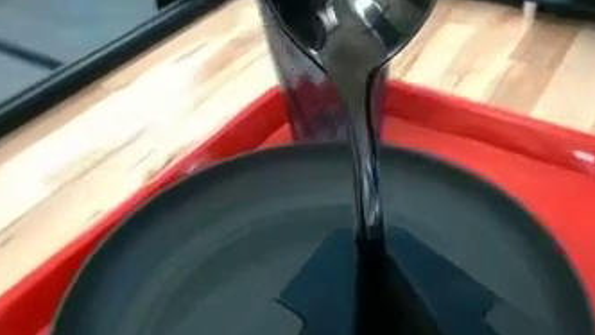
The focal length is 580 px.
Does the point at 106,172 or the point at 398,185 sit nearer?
the point at 398,185

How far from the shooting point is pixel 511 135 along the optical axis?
1.308 feet

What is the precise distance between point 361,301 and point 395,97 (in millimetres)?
377

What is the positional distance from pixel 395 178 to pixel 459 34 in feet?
0.823

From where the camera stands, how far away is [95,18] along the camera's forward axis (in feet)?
8.897

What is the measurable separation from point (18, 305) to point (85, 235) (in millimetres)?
54

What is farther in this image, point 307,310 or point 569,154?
point 569,154

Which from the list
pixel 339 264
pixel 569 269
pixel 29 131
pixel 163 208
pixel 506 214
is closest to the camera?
pixel 339 264

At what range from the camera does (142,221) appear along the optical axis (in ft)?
1.106

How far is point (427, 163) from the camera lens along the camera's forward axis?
13.45 inches

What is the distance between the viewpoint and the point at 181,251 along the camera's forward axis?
33.9cm

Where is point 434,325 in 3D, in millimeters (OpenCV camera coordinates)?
(16, 19, 69)

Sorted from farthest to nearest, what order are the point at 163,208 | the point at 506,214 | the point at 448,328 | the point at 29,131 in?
1. the point at 29,131
2. the point at 163,208
3. the point at 506,214
4. the point at 448,328

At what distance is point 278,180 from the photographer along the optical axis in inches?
14.13

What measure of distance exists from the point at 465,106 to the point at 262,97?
155 millimetres

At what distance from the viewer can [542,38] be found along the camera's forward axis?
52.2cm

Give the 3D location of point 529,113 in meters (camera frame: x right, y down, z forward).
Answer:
(0.177, -0.041, 0.435)

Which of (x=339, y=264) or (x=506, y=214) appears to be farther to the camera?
(x=506, y=214)

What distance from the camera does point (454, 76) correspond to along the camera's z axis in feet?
1.592

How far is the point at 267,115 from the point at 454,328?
15.45 inches

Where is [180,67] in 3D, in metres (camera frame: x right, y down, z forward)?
(-0.109, -0.094, 0.541)

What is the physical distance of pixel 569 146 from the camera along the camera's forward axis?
1.238 feet

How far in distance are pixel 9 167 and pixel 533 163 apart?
1.255ft
